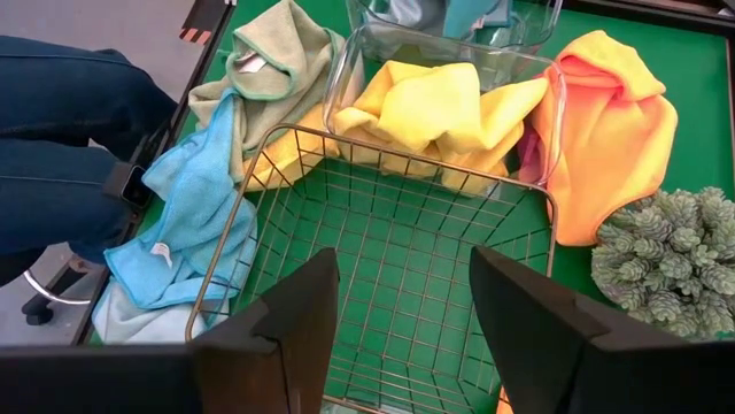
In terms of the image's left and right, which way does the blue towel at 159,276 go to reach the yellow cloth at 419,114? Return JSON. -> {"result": "right"}
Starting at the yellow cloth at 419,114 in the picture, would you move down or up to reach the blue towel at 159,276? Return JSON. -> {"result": "down"}
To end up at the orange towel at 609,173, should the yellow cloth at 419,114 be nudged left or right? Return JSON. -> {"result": "right"}
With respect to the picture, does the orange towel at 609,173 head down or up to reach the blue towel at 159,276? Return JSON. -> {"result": "down"}
